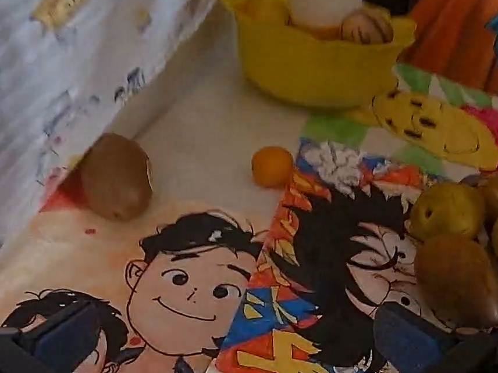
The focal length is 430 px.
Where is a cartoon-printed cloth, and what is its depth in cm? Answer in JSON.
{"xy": [175, 280], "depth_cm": 27.5}
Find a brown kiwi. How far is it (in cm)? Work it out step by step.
Position in the image: (117, 178)
Edge pixels: (111, 133), (119, 220)
Span in the image = √((119 - 111)² + (220 - 133)²) = 87 px
Physical span ≈ 6.2 cm
Distance = focal length × physical span / span in the image = 430 × 6.2 / 87 = 30.6 cm
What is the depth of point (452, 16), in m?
0.69
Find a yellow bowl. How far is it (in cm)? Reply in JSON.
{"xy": [315, 71], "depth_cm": 39.9}
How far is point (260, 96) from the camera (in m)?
0.47
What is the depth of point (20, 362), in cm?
8.0
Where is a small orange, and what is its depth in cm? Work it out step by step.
Position in the image: (272, 165)
Edge pixels: (251, 167), (294, 167)
Span in the image = 294 - 251 = 43 px
Physical span ≈ 3.6 cm
Distance = focal length × physical span / span in the image = 430 × 3.6 / 43 = 36.0 cm
